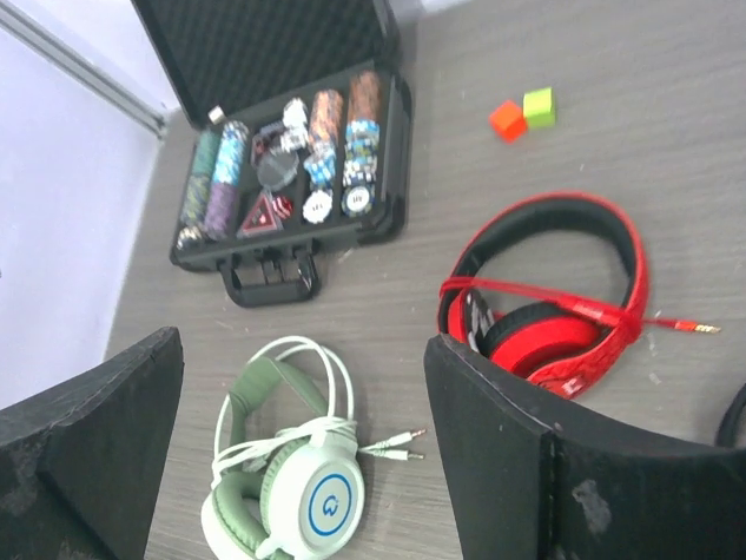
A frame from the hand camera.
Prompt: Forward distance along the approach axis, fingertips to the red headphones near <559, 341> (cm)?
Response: 11.7 centimetres

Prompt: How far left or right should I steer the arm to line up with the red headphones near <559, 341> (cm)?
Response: 17.9 centimetres to the right

